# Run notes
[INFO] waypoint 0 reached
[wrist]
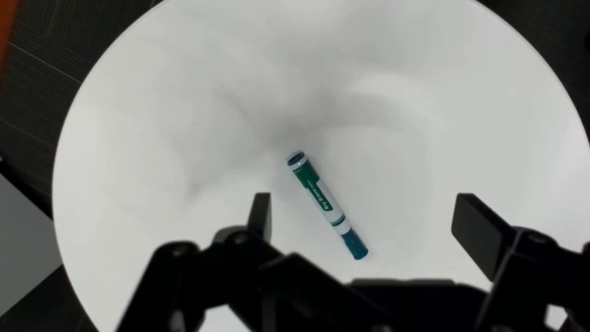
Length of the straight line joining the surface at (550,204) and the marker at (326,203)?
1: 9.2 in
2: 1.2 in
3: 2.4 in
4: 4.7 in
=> 1
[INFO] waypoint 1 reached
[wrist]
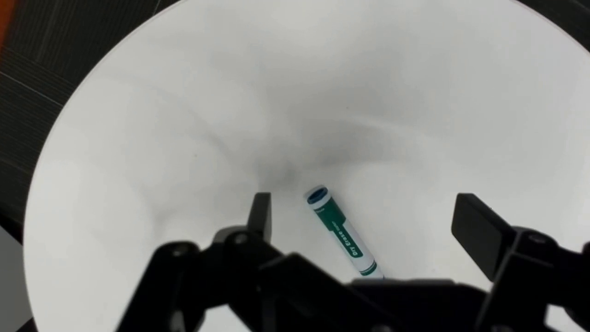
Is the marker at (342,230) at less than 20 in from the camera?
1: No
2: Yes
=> 2
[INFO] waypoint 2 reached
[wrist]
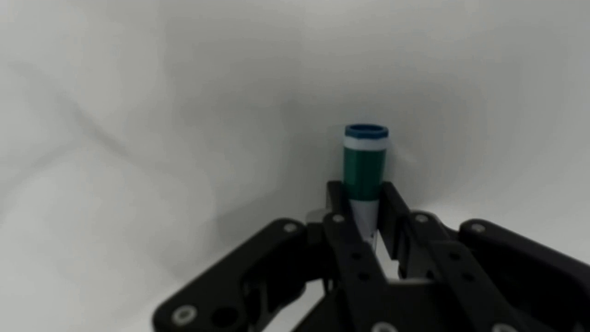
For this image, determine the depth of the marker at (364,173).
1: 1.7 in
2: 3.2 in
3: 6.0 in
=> 3
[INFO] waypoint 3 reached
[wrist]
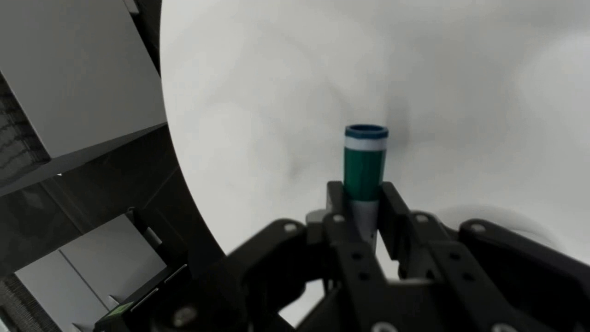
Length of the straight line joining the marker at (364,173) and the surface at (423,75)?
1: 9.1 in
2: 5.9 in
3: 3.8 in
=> 2
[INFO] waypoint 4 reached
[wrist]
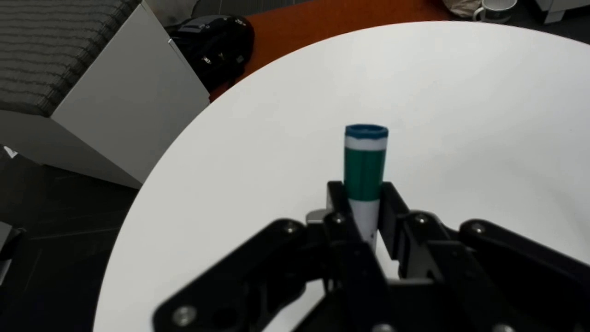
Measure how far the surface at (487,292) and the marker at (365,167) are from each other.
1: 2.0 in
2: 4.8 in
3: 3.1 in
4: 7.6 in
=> 3
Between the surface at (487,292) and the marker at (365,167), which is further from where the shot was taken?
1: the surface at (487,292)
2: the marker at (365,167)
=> 2
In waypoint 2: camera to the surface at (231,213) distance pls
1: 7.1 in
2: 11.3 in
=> 1
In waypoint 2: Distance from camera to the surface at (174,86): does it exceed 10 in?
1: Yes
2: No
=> 2
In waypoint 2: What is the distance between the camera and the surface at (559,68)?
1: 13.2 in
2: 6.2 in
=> 2
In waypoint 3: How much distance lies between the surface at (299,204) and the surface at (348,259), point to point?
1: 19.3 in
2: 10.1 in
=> 2
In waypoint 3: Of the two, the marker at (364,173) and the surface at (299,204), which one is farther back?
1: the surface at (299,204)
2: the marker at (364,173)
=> 1
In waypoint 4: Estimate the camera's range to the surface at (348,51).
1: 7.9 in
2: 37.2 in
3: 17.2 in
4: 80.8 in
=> 3
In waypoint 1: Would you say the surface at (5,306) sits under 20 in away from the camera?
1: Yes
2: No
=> 2
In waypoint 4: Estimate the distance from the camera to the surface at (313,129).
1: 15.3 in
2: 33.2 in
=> 1
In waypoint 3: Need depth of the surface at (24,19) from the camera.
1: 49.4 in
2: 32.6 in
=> 2
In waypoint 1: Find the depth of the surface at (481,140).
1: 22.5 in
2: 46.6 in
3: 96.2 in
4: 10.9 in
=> 4
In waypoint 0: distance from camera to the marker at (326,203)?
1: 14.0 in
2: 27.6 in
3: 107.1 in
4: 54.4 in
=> 1
